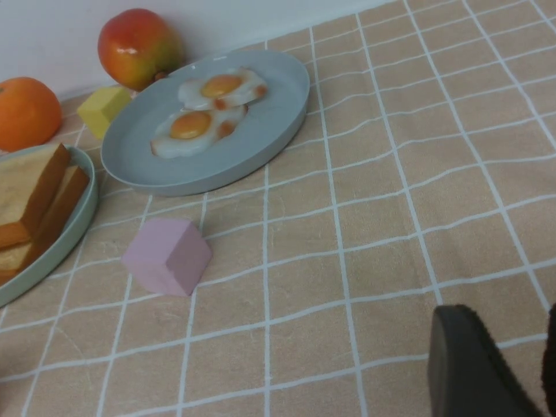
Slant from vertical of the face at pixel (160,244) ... 89 deg
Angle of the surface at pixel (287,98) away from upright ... 79 deg
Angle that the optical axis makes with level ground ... 41 deg
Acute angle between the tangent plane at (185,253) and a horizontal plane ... 90 deg
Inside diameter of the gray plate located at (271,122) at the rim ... 0.170 metres
